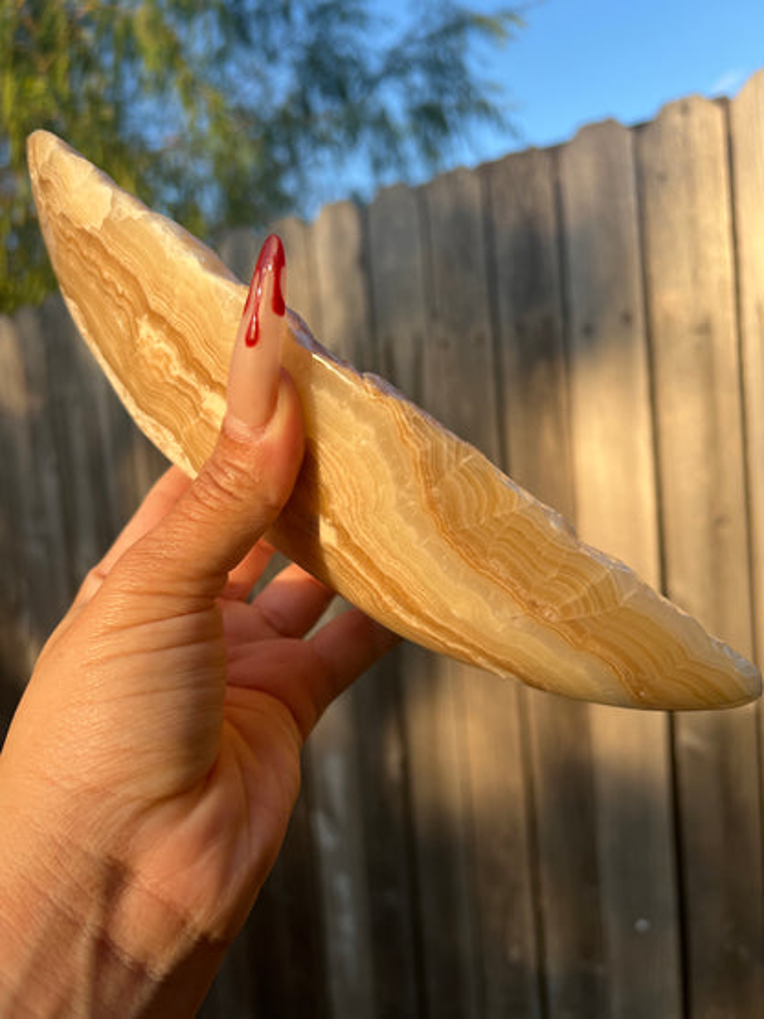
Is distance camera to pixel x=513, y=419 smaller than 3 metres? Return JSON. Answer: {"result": true}
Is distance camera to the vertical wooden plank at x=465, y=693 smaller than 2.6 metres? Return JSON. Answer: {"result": true}
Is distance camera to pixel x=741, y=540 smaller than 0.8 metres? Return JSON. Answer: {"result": false}
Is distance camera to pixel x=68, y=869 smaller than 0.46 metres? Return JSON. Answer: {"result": false}
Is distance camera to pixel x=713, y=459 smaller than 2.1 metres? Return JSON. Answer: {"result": true}
